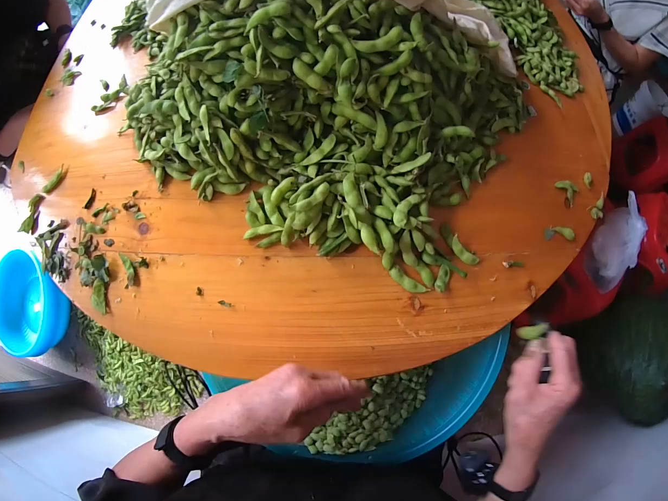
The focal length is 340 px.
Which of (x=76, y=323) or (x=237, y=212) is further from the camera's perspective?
(x=76, y=323)

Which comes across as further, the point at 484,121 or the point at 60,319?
the point at 60,319

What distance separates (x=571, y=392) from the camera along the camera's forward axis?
228mm

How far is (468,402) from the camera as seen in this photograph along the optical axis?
36.8 centimetres

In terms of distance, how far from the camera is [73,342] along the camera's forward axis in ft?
3.107

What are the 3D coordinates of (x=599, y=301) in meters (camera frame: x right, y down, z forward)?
(0.686, 0.152, 0.659)

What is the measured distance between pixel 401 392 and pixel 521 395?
22.0cm

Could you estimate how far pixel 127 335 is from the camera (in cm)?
32.8

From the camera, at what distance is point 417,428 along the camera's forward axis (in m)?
0.396

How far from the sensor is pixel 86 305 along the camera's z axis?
32.8cm

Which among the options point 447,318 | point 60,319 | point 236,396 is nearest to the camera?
point 236,396

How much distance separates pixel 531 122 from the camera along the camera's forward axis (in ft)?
1.348

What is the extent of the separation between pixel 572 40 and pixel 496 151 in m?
0.448

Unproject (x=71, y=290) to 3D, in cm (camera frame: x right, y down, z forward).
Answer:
(-33.9, 6.2, 33.2)

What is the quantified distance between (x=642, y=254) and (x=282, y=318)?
1151 mm

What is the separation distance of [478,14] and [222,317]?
0.556m

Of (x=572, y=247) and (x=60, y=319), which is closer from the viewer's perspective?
(x=572, y=247)

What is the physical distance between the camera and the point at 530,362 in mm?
269

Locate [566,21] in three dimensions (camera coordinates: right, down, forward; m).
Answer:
(0.536, -0.506, 0.485)

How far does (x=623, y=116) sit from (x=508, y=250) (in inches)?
71.90

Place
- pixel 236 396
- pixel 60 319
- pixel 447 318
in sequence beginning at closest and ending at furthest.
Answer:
1. pixel 236 396
2. pixel 447 318
3. pixel 60 319

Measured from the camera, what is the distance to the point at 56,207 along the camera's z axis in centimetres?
35.3

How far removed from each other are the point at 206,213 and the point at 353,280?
0.598 feet
